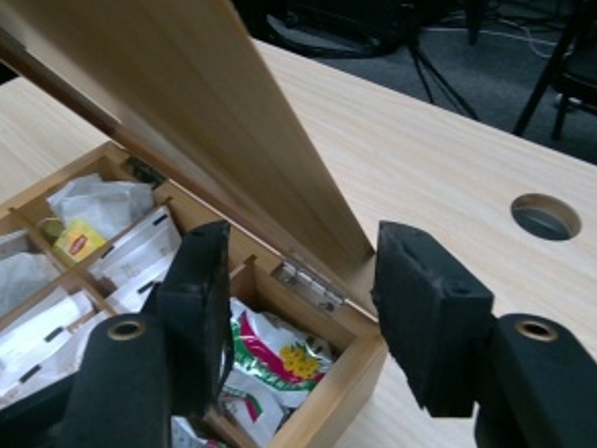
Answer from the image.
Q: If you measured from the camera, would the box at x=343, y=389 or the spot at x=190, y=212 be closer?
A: box at x=343, y=389
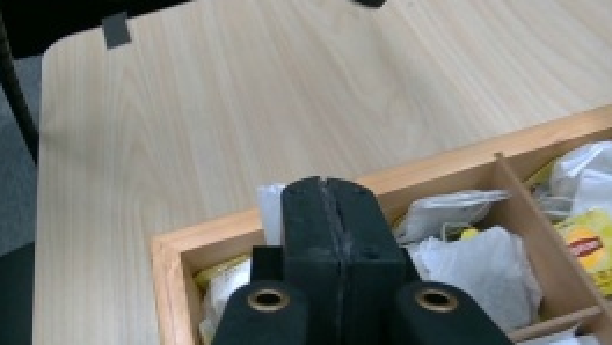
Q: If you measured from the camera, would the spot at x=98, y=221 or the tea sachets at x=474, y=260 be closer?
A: tea sachets at x=474, y=260
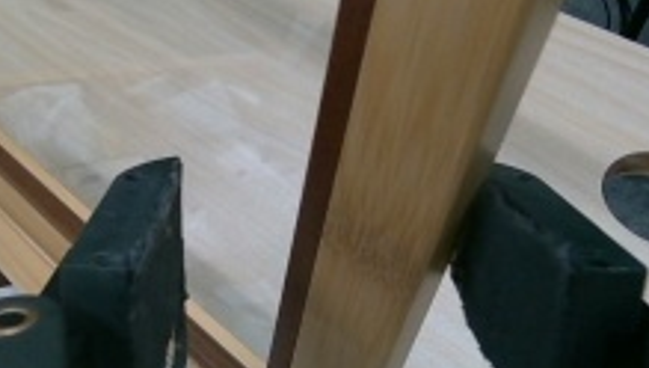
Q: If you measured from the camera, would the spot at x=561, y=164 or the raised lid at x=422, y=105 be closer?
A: raised lid at x=422, y=105
